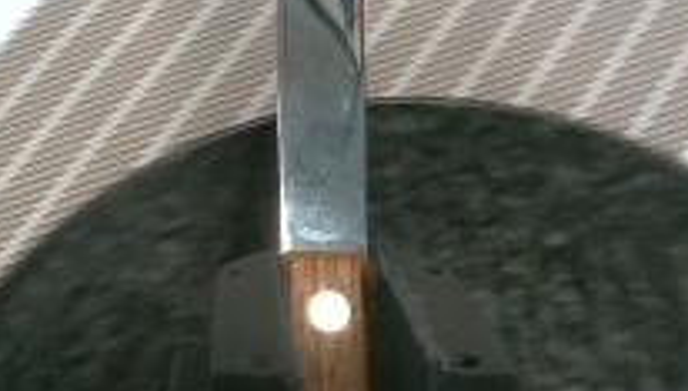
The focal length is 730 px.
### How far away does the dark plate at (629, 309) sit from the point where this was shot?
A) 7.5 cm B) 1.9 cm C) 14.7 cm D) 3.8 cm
C

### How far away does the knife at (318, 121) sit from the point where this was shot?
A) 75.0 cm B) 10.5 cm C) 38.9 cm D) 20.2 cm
B

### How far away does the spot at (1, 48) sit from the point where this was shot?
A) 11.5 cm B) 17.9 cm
B

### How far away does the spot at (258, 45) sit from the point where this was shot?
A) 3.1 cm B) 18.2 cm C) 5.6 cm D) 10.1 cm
B

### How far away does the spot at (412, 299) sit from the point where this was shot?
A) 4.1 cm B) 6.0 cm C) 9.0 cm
C

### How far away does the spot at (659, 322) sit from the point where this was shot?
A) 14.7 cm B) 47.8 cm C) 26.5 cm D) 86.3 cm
A

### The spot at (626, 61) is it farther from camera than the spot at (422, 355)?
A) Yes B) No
A

